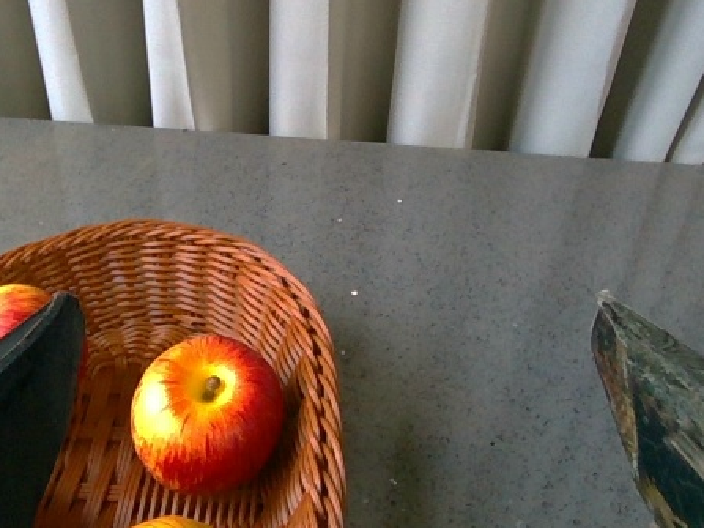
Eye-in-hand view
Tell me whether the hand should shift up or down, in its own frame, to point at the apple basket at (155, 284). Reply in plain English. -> Go down.
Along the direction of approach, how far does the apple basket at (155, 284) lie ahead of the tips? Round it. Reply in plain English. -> 25 cm forward.
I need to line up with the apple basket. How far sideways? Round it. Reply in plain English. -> Maybe 9 cm to the left.
